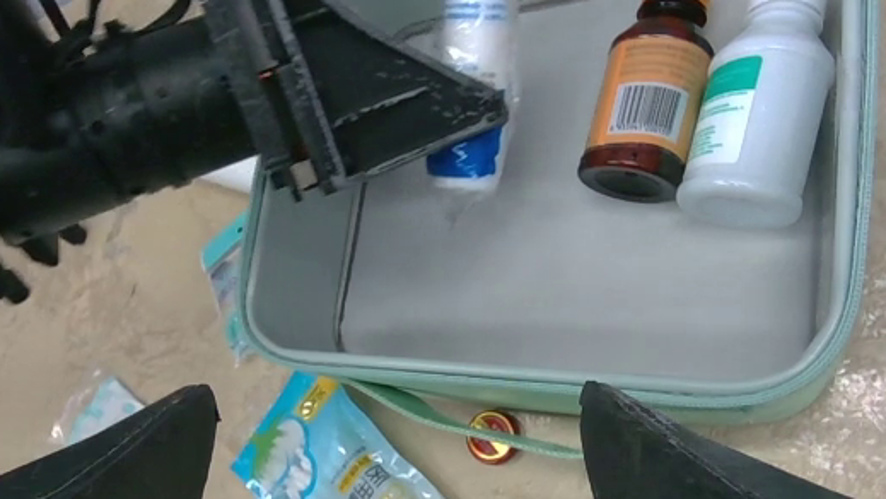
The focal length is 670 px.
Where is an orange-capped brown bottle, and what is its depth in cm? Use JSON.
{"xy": [646, 77], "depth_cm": 27.7}
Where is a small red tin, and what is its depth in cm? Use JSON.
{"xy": [489, 450], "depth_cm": 32.3}
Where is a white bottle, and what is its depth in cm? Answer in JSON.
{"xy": [753, 93], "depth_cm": 25.2}
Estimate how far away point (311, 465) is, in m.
0.359
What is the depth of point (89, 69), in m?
0.235
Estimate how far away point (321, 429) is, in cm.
36.1
